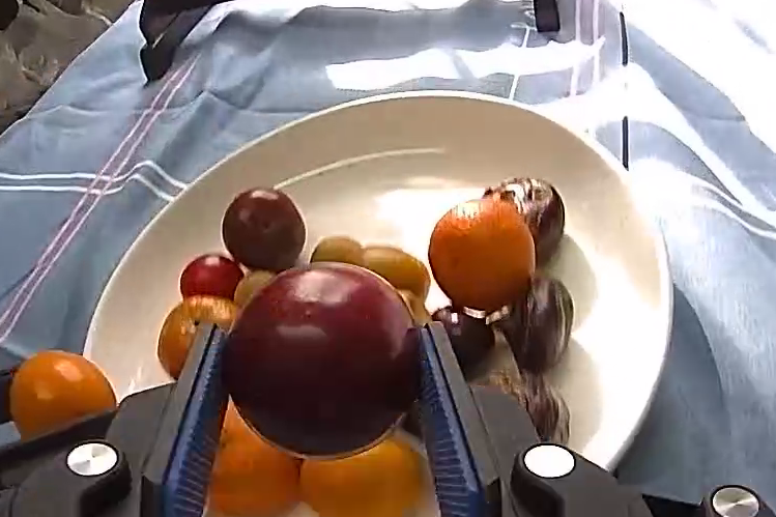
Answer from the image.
- Taking depth into account, what's the distance between the small orange located at <483, 257> and the white plate located at <379, 168>?
- 12.1 centimetres
- how wide the small orange located at <483, 257> is?
- 4.0 centimetres
- What's the range from the camera to the small orange located at <483, 257>?
- 22.8 centimetres
- What's the camera depth reading for the white plate?
- 34.1 centimetres
